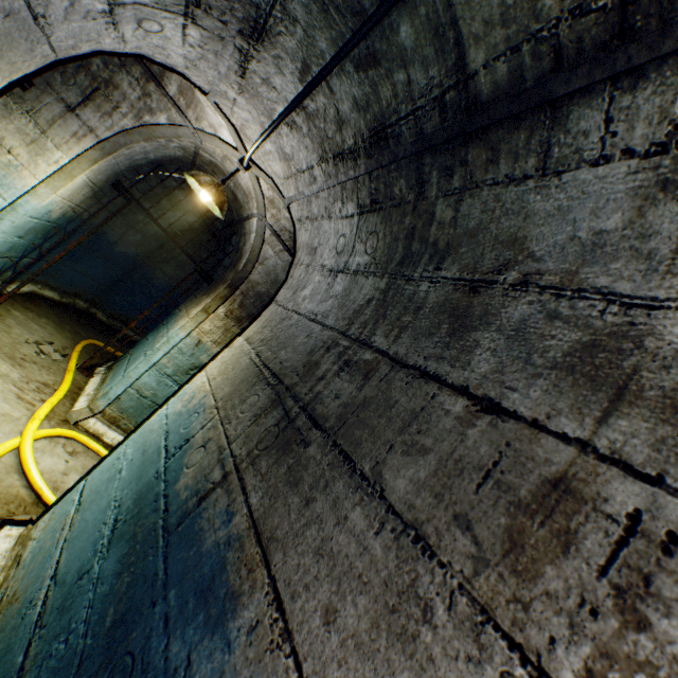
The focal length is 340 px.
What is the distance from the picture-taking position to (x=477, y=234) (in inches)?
43.3

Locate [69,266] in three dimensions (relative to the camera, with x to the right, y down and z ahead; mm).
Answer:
(-4589, -1235, 5770)

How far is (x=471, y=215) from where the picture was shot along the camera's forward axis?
1.13m

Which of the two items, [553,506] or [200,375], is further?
[200,375]

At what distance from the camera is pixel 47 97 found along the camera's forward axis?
3.04m

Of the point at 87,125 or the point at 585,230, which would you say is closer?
the point at 585,230

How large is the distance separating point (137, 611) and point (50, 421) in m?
3.24

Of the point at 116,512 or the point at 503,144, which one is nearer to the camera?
the point at 503,144

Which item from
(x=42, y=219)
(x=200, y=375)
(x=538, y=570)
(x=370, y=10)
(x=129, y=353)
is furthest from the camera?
(x=129, y=353)

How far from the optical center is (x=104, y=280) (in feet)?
22.0

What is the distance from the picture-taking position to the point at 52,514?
81.2 inches

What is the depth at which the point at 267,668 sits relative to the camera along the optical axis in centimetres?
69

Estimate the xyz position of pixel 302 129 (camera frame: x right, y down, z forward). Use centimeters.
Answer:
(-22, -128, 207)

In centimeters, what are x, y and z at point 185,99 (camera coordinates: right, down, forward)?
(-136, -213, 302)

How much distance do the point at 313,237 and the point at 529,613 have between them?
7.21ft

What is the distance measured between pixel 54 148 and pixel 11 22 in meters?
2.26

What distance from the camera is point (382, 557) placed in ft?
2.35

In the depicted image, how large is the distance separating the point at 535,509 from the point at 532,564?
0.09 m

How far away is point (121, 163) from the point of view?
12.5ft

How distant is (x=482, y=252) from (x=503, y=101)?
0.42 metres

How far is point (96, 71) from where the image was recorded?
3055 mm

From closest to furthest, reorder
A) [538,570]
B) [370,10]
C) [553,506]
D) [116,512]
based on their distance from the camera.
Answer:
[538,570] → [553,506] → [370,10] → [116,512]

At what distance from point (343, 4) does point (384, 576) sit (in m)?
1.81
